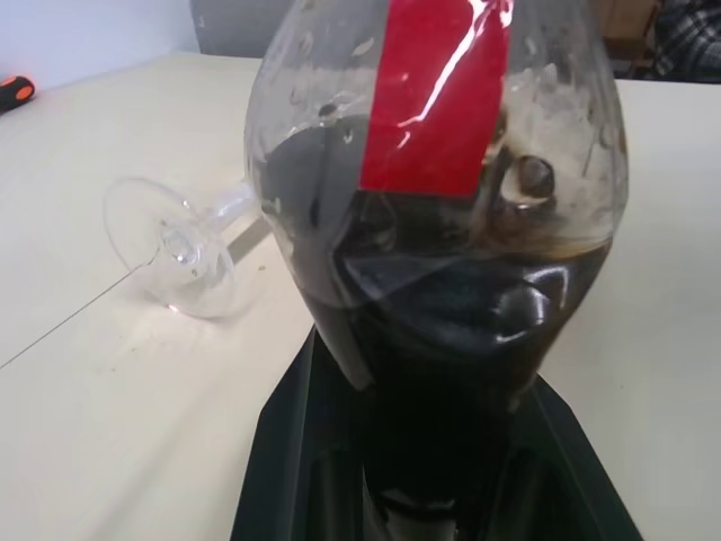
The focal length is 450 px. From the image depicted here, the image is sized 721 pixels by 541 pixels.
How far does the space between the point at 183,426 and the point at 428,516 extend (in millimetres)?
122

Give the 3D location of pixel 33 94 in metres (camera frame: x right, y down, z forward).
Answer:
(-0.388, -0.213, 0.518)

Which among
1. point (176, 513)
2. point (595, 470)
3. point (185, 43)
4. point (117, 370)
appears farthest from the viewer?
point (185, 43)

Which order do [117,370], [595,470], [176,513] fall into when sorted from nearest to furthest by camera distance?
[595,470], [176,513], [117,370]

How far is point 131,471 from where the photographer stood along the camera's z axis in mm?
148

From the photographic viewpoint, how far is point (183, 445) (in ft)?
0.51

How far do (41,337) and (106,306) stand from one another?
0.03 metres

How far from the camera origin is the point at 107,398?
0.17m

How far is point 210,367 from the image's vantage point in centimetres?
18.3

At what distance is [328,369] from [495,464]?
0.03 m

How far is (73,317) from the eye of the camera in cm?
21.3

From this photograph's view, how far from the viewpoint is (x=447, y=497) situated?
0.211 ft

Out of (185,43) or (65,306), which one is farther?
(185,43)

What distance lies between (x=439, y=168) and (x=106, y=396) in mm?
171

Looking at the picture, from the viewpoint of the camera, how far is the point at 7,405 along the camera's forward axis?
17.3 centimetres

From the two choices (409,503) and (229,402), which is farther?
(229,402)

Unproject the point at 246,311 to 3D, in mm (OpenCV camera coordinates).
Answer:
(-53, 18, 208)

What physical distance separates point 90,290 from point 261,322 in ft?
0.33

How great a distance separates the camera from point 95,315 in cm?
21.3

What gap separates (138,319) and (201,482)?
9.5 cm

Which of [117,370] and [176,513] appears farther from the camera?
[117,370]

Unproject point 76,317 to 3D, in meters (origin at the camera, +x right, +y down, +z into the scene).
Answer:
(-0.138, 0.021, 0.213)

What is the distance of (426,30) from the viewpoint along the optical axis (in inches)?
2.20
